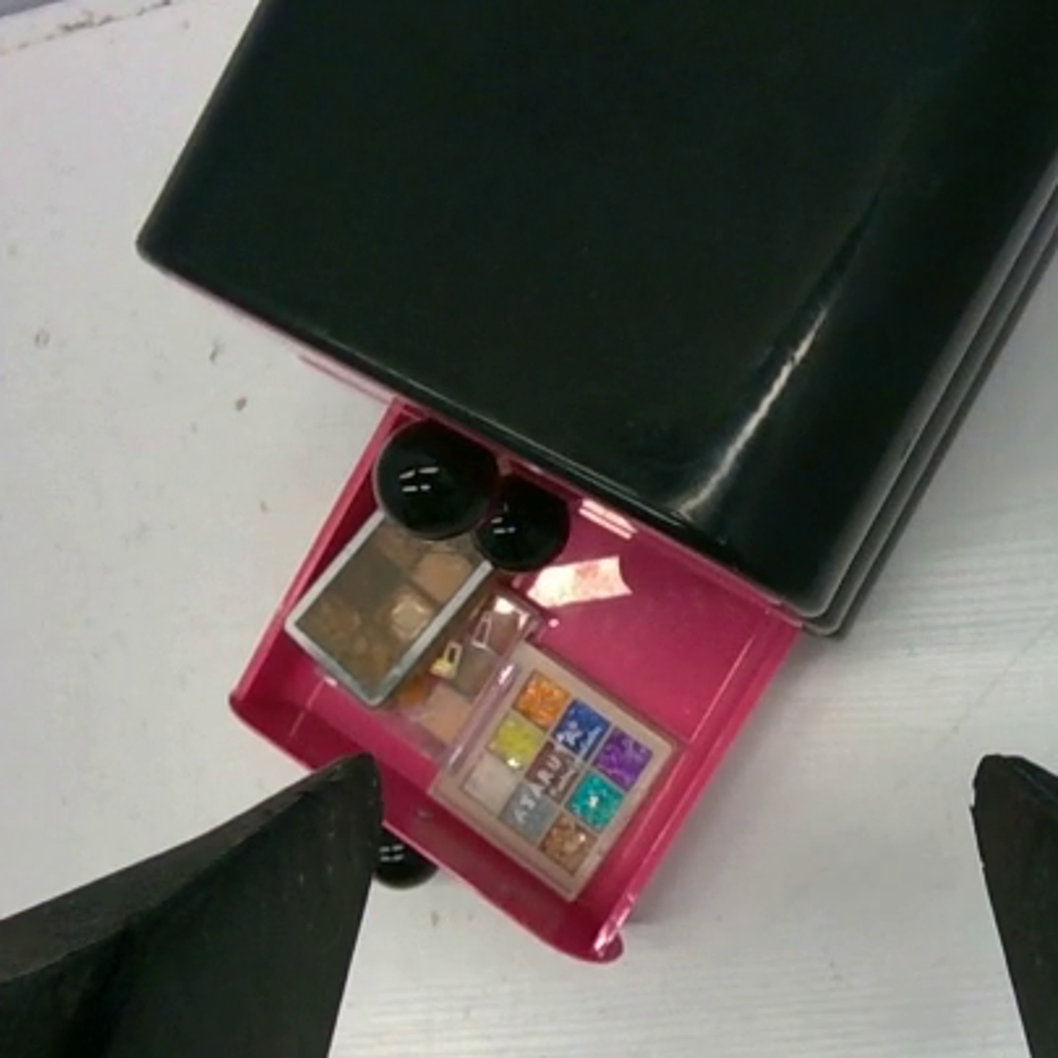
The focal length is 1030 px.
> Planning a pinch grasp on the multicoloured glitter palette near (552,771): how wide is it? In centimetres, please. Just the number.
6.9
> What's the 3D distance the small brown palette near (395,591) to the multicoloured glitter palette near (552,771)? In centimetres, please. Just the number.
8.9
